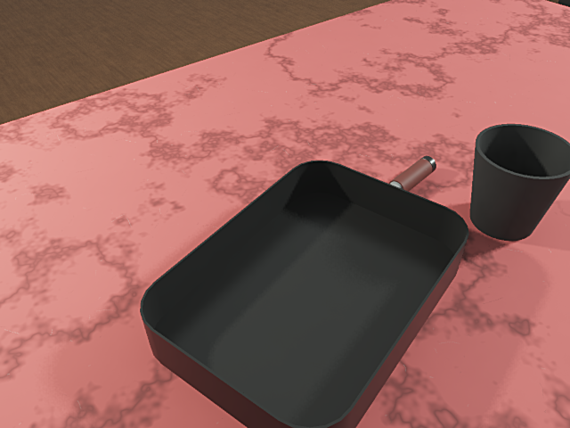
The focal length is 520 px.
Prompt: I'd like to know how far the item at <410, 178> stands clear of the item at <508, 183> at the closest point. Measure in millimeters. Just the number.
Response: 51

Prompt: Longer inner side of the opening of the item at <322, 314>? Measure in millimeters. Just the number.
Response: 231

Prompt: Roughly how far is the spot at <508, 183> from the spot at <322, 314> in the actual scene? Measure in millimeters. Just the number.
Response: 182

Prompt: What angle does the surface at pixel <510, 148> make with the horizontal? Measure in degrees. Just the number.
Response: 81

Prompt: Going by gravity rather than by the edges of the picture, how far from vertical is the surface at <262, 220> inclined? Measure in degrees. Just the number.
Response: 1

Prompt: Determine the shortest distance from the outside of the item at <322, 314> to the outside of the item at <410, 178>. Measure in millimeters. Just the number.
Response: 6

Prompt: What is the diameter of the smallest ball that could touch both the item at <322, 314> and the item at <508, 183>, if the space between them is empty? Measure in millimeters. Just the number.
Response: 33

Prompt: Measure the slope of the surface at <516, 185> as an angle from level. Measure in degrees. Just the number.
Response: 81

